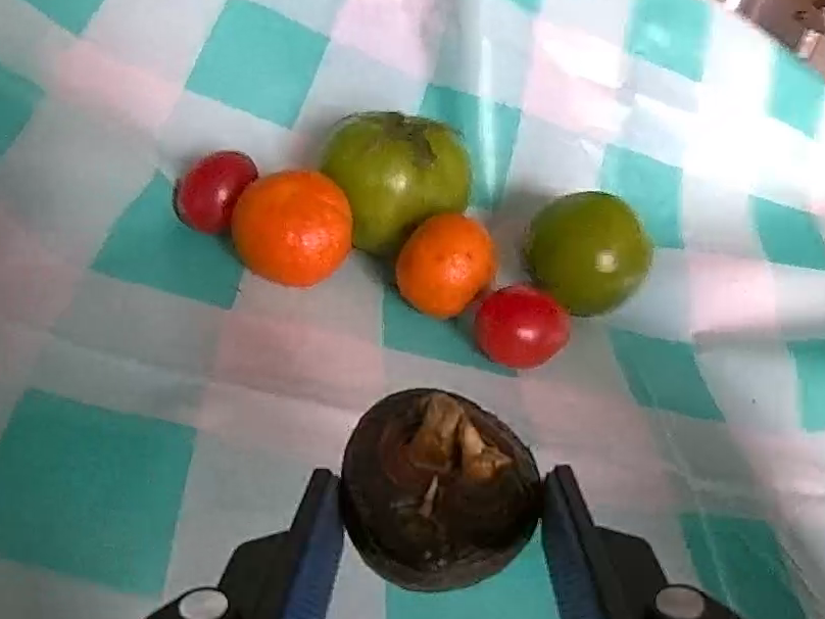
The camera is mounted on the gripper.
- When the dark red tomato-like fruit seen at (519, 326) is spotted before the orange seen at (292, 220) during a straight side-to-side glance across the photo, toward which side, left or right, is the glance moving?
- left
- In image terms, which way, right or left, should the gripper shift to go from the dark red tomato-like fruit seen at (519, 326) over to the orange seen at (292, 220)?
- left
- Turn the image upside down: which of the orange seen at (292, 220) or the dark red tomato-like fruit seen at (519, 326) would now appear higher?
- the dark red tomato-like fruit
